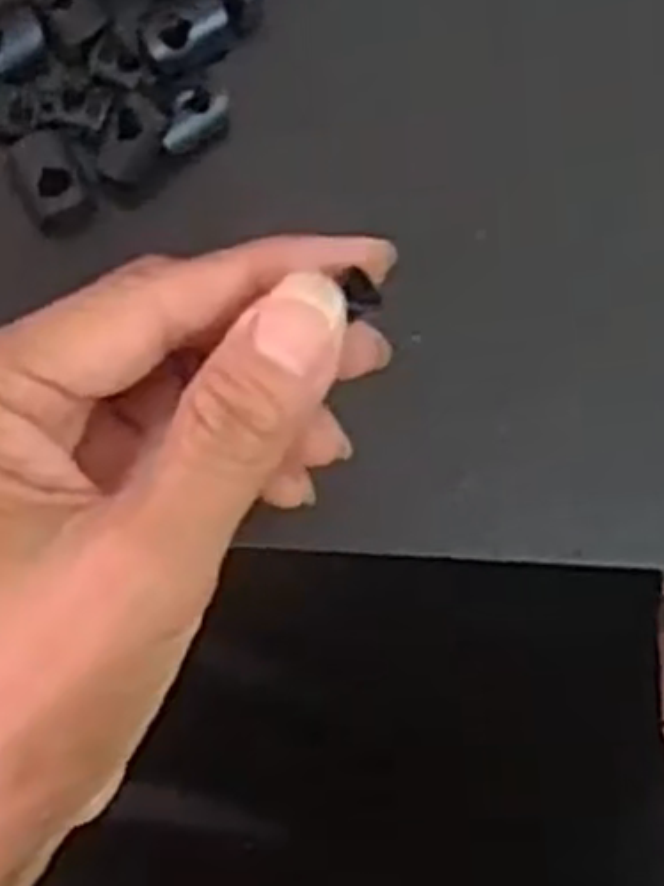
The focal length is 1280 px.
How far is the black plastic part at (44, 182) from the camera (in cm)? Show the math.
Opposite edges: (24, 136), (74, 231)
Physical size ≈ 2.5 cm
Size in the image = √((74 − 24)² + (231 − 136)²) = 107 px
Distance from the camera = focal length × physical size ÷ size in the image = 1280 × 2.5 ÷ 107 = 29.9 cm
